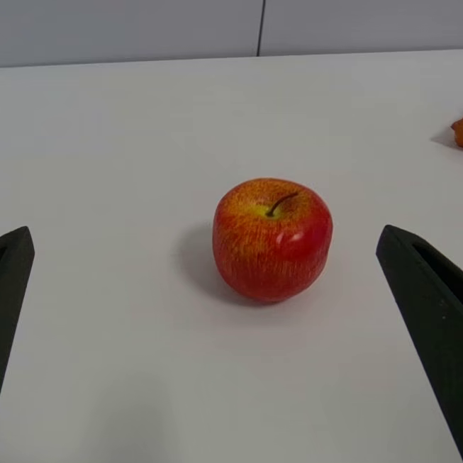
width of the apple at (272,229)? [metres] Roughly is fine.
0.07

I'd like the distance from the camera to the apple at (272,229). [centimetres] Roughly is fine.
28

